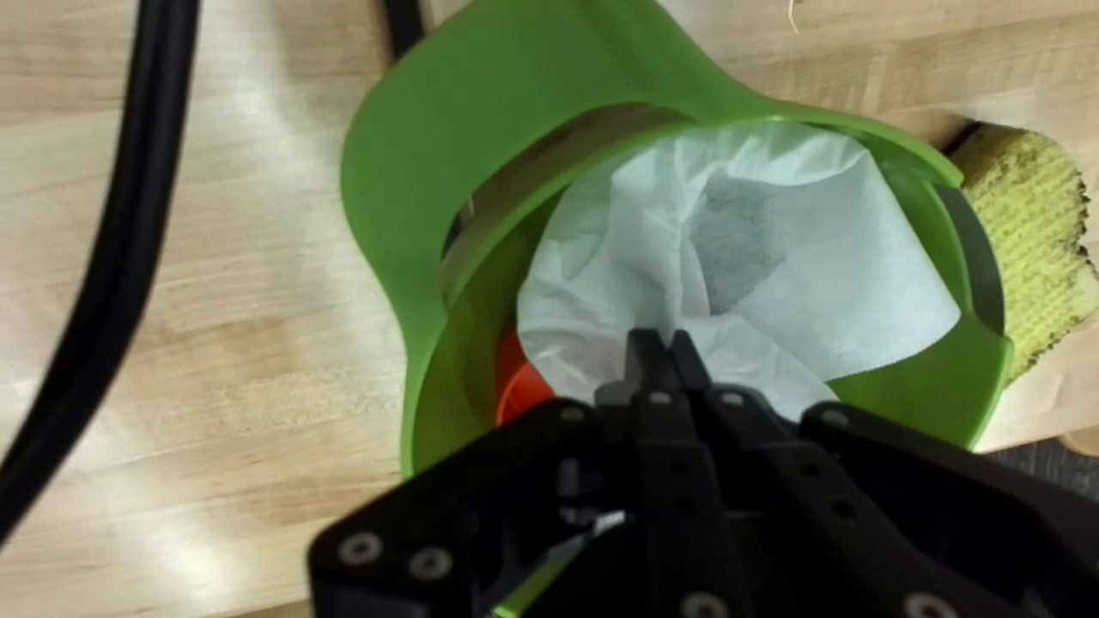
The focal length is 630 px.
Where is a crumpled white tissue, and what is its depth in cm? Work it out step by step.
Position in the image: (824, 296)
Edges: (544, 379), (887, 187)
Size in the image = sqrt((887 - 544)^2 + (379 - 187)^2) = 393 px
True size ≈ 10.9 cm
Distance from the camera = focal length * true size / size in the image = 630 * 10.9 / 393 = 17.5 cm
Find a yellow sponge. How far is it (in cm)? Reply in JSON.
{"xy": [1031, 250], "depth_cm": 25.5}
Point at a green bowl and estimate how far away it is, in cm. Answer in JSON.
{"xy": [532, 74], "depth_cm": 13.3}
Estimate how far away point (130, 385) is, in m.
0.23
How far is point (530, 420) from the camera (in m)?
0.12
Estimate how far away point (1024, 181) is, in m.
0.24
